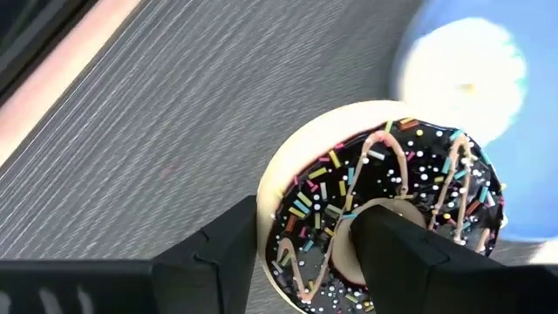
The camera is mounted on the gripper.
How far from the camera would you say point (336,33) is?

21.0 cm

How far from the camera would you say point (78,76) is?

20.1 cm

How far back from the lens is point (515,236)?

19.1 cm

